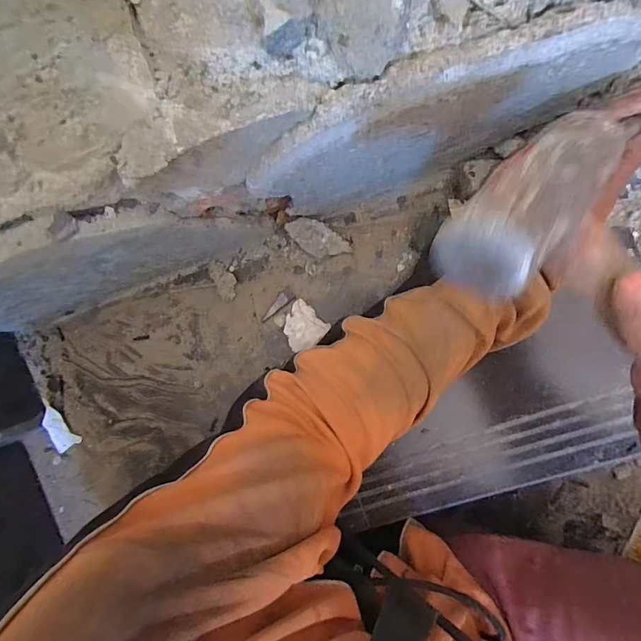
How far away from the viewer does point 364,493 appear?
38.1 cm

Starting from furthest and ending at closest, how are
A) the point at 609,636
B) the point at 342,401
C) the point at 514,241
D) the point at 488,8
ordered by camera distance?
the point at 609,636 > the point at 342,401 > the point at 488,8 > the point at 514,241

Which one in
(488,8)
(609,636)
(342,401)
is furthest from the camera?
(609,636)

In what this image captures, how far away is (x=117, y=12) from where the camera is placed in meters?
0.21

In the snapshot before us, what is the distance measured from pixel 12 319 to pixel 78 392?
0.09 meters

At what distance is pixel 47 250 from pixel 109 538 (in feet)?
0.57

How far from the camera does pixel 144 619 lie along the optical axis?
0.466 feet

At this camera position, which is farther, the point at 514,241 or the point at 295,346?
the point at 295,346

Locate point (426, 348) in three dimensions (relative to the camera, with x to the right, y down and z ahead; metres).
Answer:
(0.080, 0.021, 0.306)

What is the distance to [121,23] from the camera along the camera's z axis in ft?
0.70

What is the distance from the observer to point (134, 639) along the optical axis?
136 millimetres

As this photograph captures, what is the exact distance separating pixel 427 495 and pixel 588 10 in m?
0.36

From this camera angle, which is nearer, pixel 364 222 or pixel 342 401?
pixel 342 401

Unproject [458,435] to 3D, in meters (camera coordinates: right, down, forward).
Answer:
(0.126, 0.106, 0.373)

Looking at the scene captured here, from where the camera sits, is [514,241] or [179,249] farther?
[179,249]

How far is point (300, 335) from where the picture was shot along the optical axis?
0.38 m

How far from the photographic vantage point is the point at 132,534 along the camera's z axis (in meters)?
0.17

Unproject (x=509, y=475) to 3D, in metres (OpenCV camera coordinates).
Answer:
(0.170, 0.140, 0.368)

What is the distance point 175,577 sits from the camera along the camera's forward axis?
0.16 m

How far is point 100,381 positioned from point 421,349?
31.7cm

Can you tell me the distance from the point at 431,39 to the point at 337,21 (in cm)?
4.7

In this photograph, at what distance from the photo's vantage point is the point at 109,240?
0.26 m

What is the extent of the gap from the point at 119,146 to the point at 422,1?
172mm
